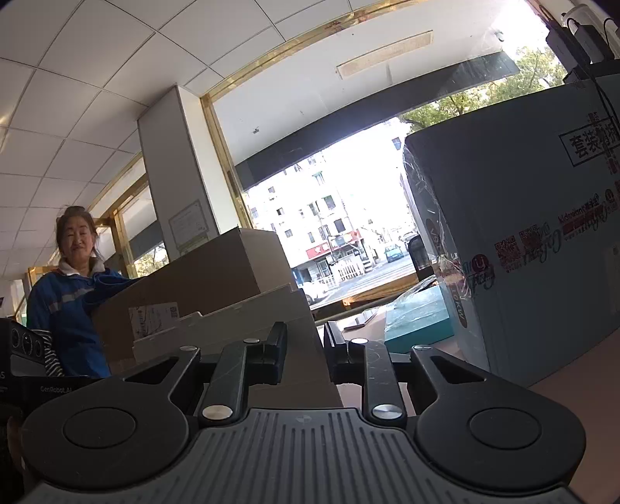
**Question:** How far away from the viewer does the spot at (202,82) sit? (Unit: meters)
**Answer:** about 1.974 meters

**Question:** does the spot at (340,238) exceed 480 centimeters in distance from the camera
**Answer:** no

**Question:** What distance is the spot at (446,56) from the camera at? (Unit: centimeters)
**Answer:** about 258.5 centimeters

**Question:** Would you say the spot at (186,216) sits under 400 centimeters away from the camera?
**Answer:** yes

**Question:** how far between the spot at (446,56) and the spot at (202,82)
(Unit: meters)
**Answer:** about 2.869 meters

